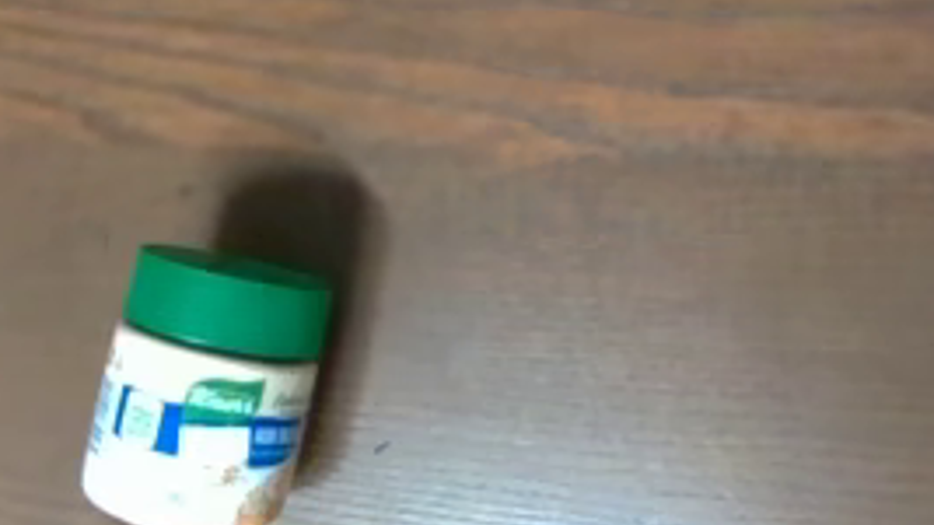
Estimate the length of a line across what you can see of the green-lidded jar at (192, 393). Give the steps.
True size ≈ 6.2 cm
Endpoints: (108, 373), (302, 419)
Size in the image = √((302 - 108)² + (419 - 373)²) = 199 px
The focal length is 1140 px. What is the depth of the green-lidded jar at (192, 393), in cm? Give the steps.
Depth = focal length · true size / size in the image = 1140 · 6.2 / 199 = 35.5 cm
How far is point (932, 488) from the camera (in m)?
0.35
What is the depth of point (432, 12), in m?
0.40
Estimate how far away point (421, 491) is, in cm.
39.2
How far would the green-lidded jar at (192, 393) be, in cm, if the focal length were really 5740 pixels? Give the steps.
Depth = focal length · true size / size in the image = 5740 · 6.2 / 199 = 178.8 cm
